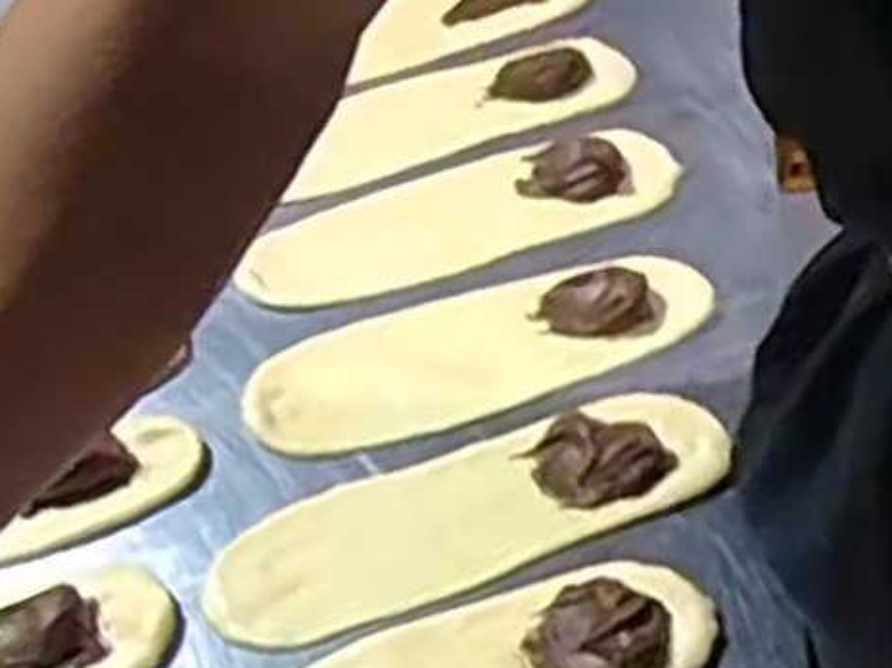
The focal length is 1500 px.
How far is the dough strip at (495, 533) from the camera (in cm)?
61.8
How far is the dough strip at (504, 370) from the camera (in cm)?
67.1
